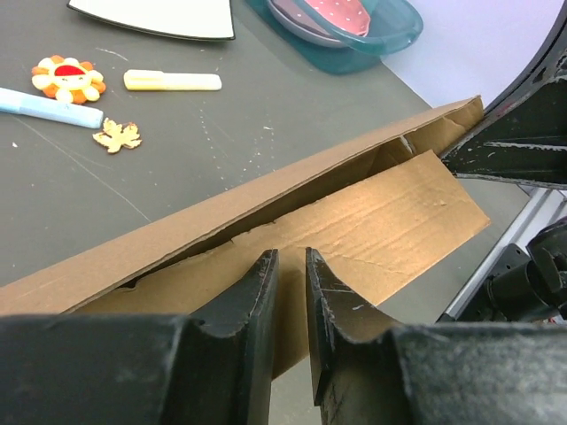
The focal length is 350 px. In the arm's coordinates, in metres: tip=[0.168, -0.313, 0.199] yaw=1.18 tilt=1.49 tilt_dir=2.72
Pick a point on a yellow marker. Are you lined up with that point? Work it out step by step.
Yellow marker: at (136, 79)
Spot straight below the gripper: (283, 266)
Gap right in the image ≈ -0.141 m
Gap up in the image ≈ 0.297 m
Image right, in the arm's axes = (cos(yaw), sin(yaw)) = (cos(1.18), sin(1.18)) = (0.381, 0.925)
Image up, in the arm's axes = (-sin(yaw), cos(yaw)) = (-0.925, 0.381)
Move = gap right × image right + gap up × image up = -0.141 × (0.381, 0.925) + 0.297 × (-0.925, 0.381) = (-0.328, -0.017) m
New position = tip + move = (0.168, -0.313) + (-0.328, -0.017) = (-0.160, -0.330) m
Length of the move = √((-0.328)² + (-0.017)²) = 0.328 m
Lined up (within 0.02 m)? 0.328 ≥ 0.02, so no
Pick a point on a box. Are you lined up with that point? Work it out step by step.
Box: at (375, 201)
Spot straight below the gripper: (283, 266)
Gap right in the image ≈ 0.051 m
Gap up in the image ≈ 0.046 m
Image right, in the arm's axes = (cos(yaw), sin(yaw)) = (cos(1.18), sin(1.18)) = (0.381, 0.925)
Image up, in the arm's axes = (-sin(yaw), cos(yaw)) = (-0.925, 0.381)
Move = gap right × image right + gap up × image up = 0.051 × (0.381, 0.925) + 0.046 × (-0.925, 0.381) = (-0.023, 0.065) m
New position = tip + move = (0.168, -0.313) + (-0.023, 0.065) = (0.145, -0.248) m
Length of the move = √((-0.023)² + 0.065²) = 0.069 m
Lined up (within 0.02 m)? 0.069 ≥ 0.02, so no
